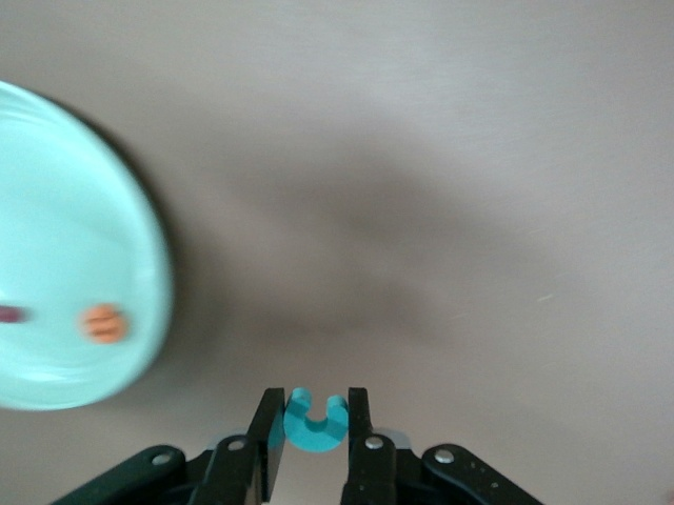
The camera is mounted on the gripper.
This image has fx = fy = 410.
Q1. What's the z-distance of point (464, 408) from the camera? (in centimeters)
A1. ~25.8 cm.

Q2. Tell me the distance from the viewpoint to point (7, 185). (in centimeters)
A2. ~23.8 cm.

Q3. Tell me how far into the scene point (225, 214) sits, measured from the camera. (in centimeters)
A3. ~23.4 cm.

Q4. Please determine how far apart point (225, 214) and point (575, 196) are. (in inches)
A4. ~7.5 in.

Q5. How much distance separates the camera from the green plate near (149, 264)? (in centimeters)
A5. ~23.2 cm.

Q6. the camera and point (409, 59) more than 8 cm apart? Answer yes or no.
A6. Yes.

